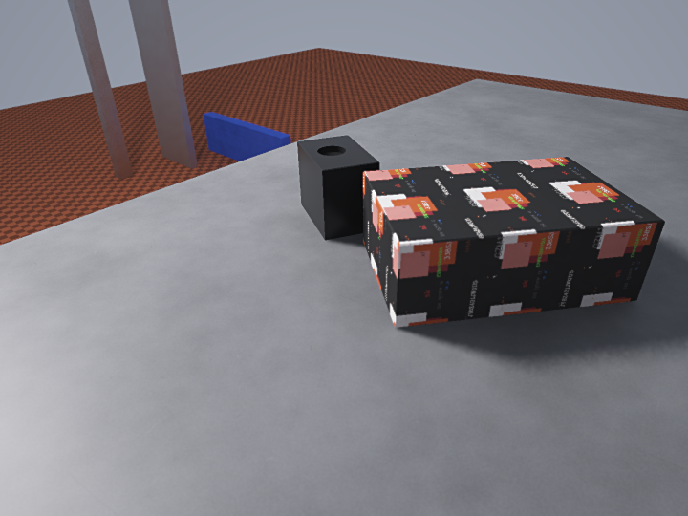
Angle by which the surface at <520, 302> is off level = 90 deg
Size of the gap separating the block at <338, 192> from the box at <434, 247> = 1 cm
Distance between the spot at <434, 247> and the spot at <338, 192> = 11 cm
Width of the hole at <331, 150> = 2 cm
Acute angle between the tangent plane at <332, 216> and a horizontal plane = 90 deg
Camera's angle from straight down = 58 deg
